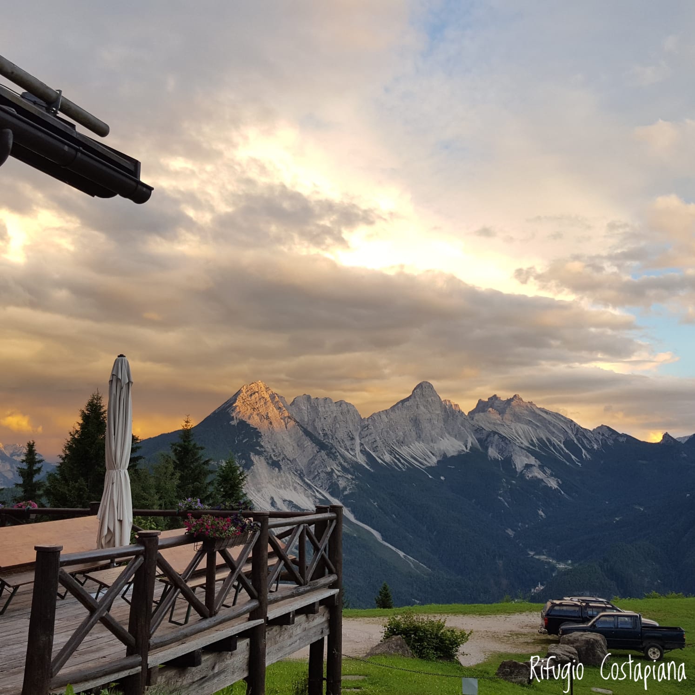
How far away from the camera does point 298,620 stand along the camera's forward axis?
35.0 ft

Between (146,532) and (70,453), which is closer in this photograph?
(146,532)

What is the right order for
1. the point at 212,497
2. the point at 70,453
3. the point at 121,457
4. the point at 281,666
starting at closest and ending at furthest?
the point at 121,457 < the point at 281,666 < the point at 70,453 < the point at 212,497

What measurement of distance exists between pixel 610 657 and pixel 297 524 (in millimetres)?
20312

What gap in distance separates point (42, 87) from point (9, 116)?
0.53 metres

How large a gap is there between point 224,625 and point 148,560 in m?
2.24

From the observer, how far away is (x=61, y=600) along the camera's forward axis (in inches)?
377

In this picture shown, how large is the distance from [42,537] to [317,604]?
4763mm

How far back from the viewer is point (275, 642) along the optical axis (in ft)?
32.1

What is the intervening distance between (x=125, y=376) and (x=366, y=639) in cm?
1882

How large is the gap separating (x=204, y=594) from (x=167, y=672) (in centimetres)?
250

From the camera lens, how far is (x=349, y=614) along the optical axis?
3303 centimetres

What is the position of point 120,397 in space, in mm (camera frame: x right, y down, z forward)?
(-3831, 837, 10719)

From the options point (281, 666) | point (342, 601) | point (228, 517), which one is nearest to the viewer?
point (228, 517)

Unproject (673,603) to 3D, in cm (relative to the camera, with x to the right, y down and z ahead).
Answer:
(1911, 1497, 3716)

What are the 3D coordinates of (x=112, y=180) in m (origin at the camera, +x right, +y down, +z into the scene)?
(-2.34, -1.66, 6.31)

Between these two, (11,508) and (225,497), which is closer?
(11,508)

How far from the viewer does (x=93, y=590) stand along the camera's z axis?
1020 cm

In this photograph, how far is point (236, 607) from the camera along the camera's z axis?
28.4ft

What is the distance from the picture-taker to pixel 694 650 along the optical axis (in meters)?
26.1

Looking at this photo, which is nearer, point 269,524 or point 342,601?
point 269,524

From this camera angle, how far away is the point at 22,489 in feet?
183

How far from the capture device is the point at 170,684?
23.7 feet
